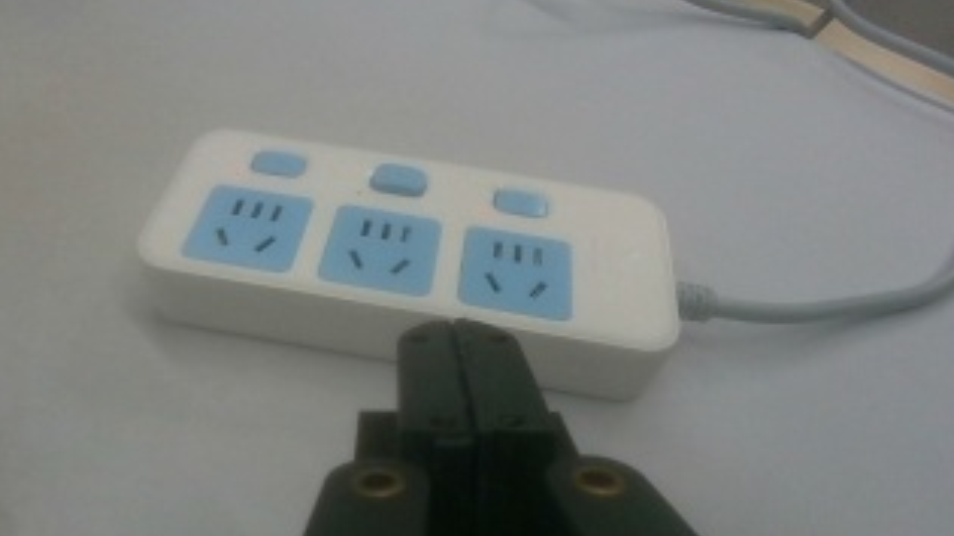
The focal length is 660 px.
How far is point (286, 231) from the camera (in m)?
0.207
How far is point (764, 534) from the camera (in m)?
0.190
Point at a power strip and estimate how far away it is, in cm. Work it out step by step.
Pixel: (319, 246)
Opposite edges: (153, 216), (673, 305)
Span in the image = √((673 - 153)² + (305 - 216)²) = 528 px
Actual span ≈ 16.4 cm
Distance = focal length · actual span / span in the image = 660 · 16.4 / 528 = 20.5 cm
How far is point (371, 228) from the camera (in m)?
0.210
